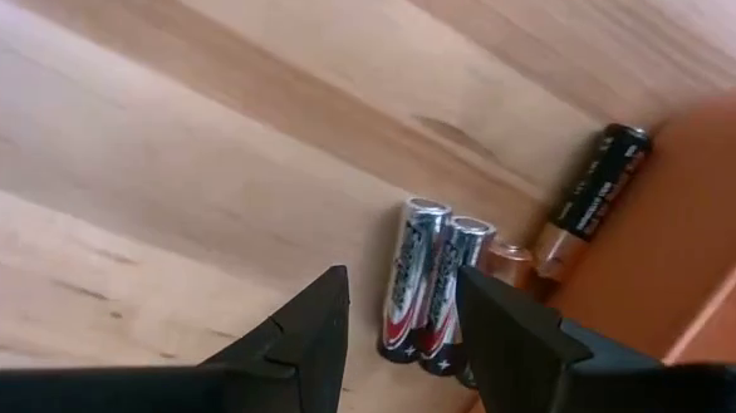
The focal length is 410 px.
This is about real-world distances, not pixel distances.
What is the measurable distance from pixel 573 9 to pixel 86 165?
135mm

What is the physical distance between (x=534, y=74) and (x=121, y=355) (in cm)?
14.6

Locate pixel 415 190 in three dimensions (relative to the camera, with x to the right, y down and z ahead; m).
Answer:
(0.014, -0.005, 0.120)

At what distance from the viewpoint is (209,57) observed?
0.330ft

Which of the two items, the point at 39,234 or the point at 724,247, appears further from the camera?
the point at 39,234

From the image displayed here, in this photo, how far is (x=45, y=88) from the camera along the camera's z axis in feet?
0.318

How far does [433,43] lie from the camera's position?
108 millimetres

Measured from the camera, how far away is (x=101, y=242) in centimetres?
11.0

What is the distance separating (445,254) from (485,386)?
40 millimetres

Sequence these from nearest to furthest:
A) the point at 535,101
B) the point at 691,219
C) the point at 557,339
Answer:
the point at 557,339
the point at 691,219
the point at 535,101

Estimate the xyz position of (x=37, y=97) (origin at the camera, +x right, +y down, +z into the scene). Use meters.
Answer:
(-0.079, -0.026, 0.097)

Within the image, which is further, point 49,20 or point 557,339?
point 49,20

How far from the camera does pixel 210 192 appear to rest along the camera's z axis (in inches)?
4.35

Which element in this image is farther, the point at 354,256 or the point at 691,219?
the point at 354,256

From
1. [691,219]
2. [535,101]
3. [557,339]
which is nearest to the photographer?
[557,339]

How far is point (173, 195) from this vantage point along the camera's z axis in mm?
109

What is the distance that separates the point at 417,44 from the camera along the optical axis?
0.108m

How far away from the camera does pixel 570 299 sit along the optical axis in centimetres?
11.8

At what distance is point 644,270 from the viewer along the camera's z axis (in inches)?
3.82

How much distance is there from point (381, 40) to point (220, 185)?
0.187 ft

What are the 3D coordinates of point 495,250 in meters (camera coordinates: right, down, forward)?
(0.039, 0.013, 0.124)

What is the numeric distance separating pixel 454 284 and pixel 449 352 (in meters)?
0.024

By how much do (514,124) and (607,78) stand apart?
0.101ft
